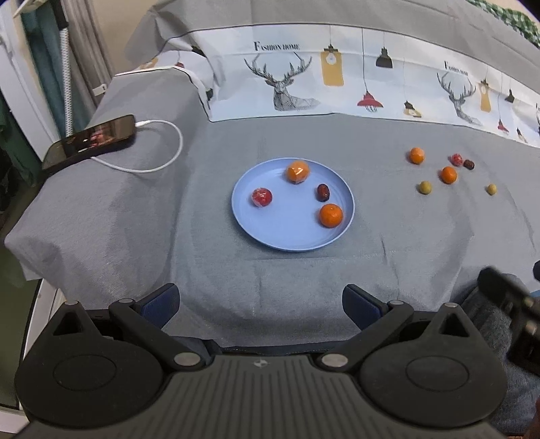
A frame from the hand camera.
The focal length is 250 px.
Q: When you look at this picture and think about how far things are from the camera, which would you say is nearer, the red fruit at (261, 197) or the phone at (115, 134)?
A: phone
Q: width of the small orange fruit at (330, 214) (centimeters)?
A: 3.7
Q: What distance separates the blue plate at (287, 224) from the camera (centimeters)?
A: 38.9
